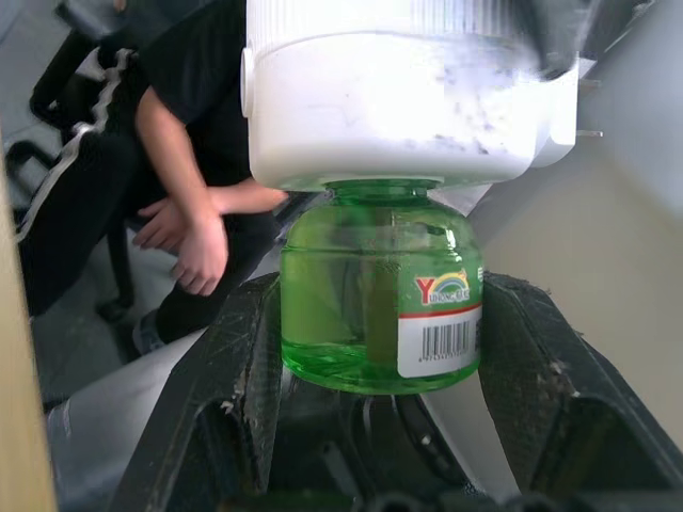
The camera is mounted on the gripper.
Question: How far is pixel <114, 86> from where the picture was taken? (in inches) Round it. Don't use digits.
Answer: thirty inches

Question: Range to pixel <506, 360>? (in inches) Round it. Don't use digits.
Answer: three inches

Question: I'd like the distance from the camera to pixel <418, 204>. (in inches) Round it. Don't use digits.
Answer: three inches

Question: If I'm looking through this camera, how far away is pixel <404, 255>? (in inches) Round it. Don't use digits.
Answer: three inches

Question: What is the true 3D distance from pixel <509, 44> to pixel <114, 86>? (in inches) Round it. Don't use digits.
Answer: thirty-four inches

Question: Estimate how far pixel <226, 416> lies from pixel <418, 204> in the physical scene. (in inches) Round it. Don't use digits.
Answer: two inches

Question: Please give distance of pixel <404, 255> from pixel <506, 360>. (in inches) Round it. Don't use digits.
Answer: one inch

